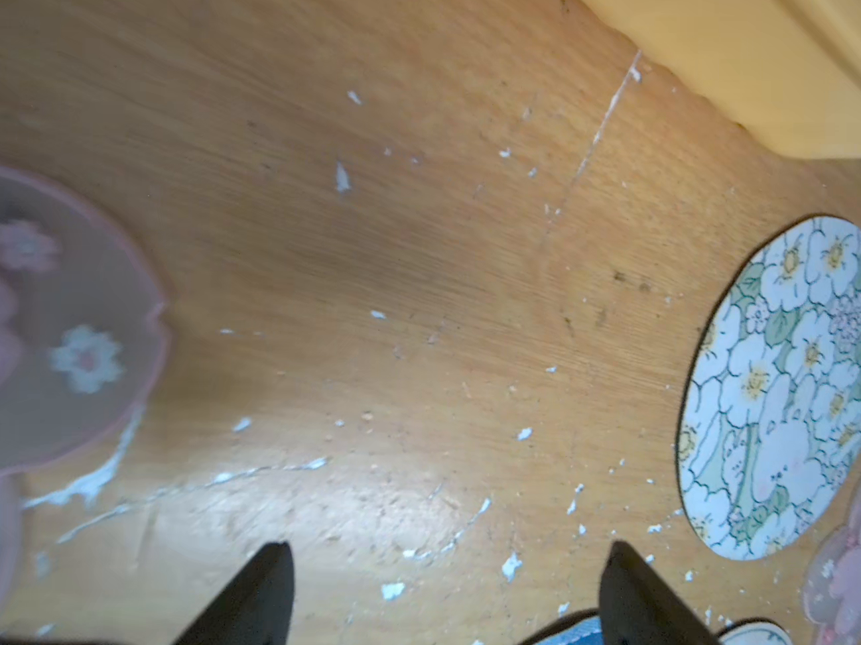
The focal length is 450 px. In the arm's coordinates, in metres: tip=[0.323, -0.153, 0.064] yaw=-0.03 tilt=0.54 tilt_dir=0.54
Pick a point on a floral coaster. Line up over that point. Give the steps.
Floral coaster: pixel (795, 348)
Where the gripper would land: (351, 447)
Gap right in the picture ≈ 0.238 m
Gap up in the picture ≈ 0.002 m
Picture right, in the arm's axes = (cos(yaw), sin(yaw)) = (cos(-0.03), sin(-0.03)) = (1.000, -0.030)
Picture up, in the arm's axes = (-sin(yaw), cos(yaw)) = (0.030, 1.000)
Move = gap right × picture right + gap up × picture up = 0.238 × (1.000, -0.030) + 0.002 × (0.030, 1.000) = (0.238, -0.005) m
New position = tip + move = (0.323, -0.153) + (0.238, -0.005) = (0.561, -0.158) m
Distance to move = √(0.238² + (-0.005)²) = 0.238 m
Lined up already (within 0.02 m)? 0.238 ≥ 0.02, so no
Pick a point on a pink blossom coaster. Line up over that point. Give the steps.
Pink blossom coaster: pixel (857, 575)
Where the gripper would land: (351, 447)
Gap right in the picture ≈ 0.362 m
Gap up in the picture ≈ -0.171 m
Picture right, in the arm's axes = (cos(yaw), sin(yaw)) = (cos(-0.03), sin(-0.03)) = (1.000, -0.030)
Picture up, in the arm's axes = (-sin(yaw), cos(yaw)) = (0.030, 1.000)
Move = gap right × picture right + gap up × picture up = 0.362 × (1.000, -0.030) + (-0.171) × (0.030, 1.000) = (0.357, -0.182) m
New position = tip + move = (0.323, -0.153) + (0.357, -0.182) = (0.680, -0.335) m
Distance to move = √(0.357² + (-0.182)²) = 0.401 m
Lined up already (within 0.02 m)? 0.401 ≥ 0.02, so no
